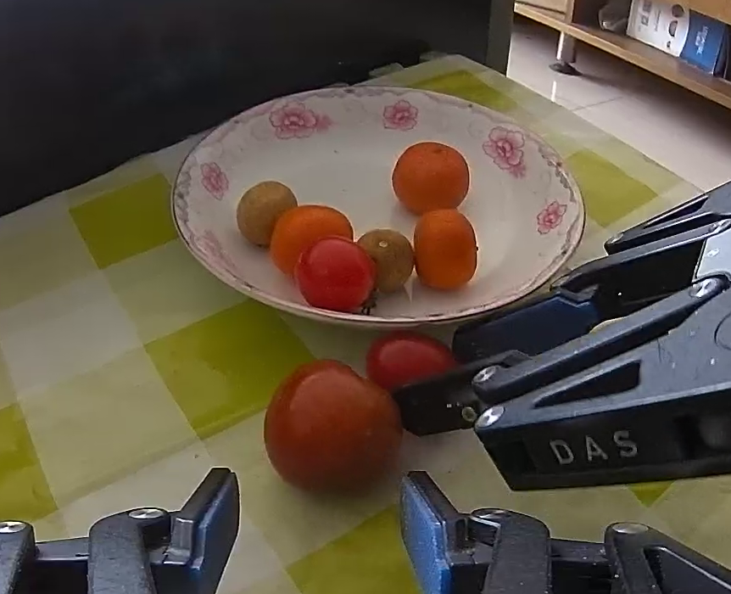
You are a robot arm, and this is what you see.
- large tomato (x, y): (332,426)
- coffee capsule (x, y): Not in frame
